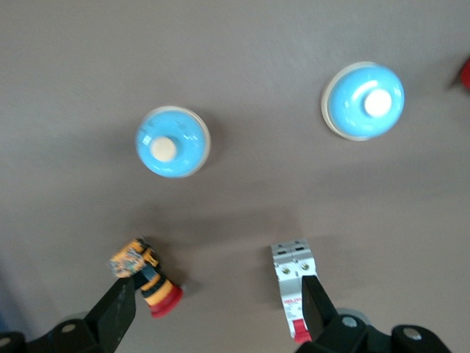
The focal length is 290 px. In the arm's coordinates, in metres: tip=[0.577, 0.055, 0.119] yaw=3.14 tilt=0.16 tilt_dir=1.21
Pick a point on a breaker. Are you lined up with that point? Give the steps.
Breaker: at (294, 287)
Going straight down, the gripper lands at: (231, 205)
Offset right in the picture ≈ 0.057 m
Offset up in the picture ≈ -0.057 m
Picture right, in the arm's axes = (cos(yaw), sin(yaw)) = (cos(3.14), sin(3.14)) = (-1.000, 0.002)
Picture up, in the arm's axes = (-sin(yaw), cos(yaw)) = (-0.002, -1.000)
Move = offset right · picture right + offset up · picture up = 0.057 · (-1.000, 0.002) + (-0.057) · (-0.002, -1.000) = (-0.057, 0.057) m
Target = tip + move = (0.577, 0.055) + (-0.057, 0.057) = (0.520, 0.112) m
Length of the move = √((-0.057)² + 0.057²) = 0.081 m
Lined up (within 0.02 m)? 0.081 ≥ 0.02, so no
